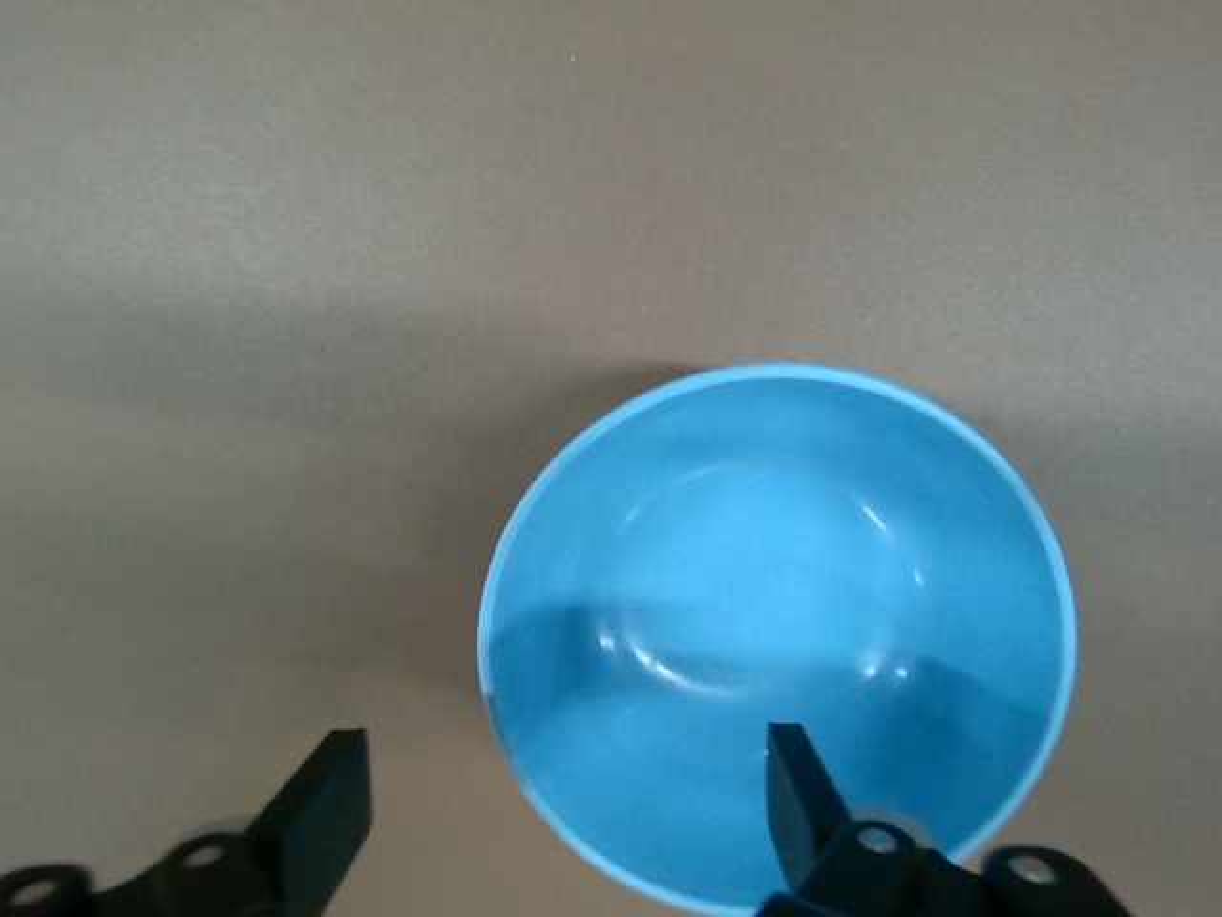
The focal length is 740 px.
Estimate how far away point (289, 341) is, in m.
0.218
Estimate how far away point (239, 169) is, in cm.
21.1
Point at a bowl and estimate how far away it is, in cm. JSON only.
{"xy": [802, 593], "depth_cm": 21.1}
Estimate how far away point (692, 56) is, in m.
0.199
